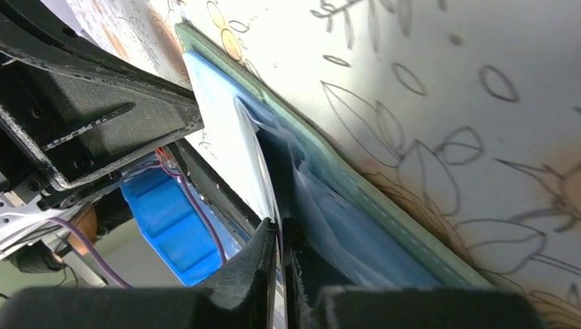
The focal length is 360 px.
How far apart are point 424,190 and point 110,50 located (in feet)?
1.394

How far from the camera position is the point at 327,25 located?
72mm

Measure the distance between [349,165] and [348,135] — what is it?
11 mm

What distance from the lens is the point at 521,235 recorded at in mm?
61

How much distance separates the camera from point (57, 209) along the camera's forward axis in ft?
1.366

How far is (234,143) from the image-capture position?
152mm

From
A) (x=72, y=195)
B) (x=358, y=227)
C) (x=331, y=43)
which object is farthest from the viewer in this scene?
(x=72, y=195)

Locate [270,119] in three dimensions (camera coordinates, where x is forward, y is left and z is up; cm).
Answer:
(11.3, 0.6, 1.4)

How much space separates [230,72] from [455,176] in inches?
3.25

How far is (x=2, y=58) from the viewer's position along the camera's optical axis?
0.155m

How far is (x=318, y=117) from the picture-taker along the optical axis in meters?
0.096

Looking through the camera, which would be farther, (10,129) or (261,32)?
(10,129)

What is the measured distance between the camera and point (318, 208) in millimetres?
105

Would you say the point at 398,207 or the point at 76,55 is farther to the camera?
the point at 76,55

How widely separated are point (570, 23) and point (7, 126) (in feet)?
0.662

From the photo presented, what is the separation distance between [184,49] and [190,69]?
0.011 m

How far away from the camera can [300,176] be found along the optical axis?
0.109m

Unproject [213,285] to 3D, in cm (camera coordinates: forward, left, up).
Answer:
(7.7, 1.7, -2.7)

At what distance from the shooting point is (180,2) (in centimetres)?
13.2

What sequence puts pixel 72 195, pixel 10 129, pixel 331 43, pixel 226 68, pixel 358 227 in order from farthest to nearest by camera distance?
pixel 72 195
pixel 10 129
pixel 226 68
pixel 358 227
pixel 331 43

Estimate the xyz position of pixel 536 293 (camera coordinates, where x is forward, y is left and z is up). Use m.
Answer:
(0.033, -0.023, -0.012)

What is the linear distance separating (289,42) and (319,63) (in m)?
0.011

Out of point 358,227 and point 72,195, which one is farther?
point 72,195
